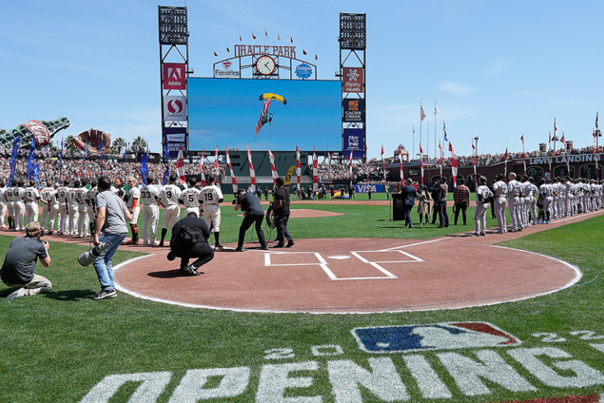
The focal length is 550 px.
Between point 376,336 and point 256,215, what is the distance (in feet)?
27.8

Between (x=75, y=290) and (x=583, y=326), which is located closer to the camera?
(x=583, y=326)

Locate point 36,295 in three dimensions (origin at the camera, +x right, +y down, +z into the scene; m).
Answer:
(-4.64, 1.68, 9.86)

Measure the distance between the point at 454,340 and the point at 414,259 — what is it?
7299 mm

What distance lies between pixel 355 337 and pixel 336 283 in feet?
12.4

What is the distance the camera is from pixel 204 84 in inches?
3049

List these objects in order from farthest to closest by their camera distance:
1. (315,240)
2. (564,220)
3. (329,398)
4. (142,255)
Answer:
(564,220) → (315,240) → (142,255) → (329,398)

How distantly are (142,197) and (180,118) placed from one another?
202 ft

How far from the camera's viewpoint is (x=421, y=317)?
7957 millimetres

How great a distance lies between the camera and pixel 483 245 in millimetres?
16694

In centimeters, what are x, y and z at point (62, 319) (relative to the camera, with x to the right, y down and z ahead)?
(-346, 174, 814)

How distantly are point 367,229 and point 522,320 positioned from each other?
15921 mm

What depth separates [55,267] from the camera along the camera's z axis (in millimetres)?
13308

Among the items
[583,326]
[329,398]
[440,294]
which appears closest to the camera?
[329,398]

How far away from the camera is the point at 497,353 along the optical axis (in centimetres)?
619

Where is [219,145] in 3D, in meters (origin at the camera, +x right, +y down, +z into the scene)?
(-11.20, -7.60, 76.46)

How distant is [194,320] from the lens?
7968mm

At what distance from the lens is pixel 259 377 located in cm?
561

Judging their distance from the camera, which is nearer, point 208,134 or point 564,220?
point 564,220

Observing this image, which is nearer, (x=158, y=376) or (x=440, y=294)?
(x=158, y=376)

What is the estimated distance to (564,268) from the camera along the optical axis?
1192 cm

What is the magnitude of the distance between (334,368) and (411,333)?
1665 millimetres

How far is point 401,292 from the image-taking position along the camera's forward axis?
9.79 metres
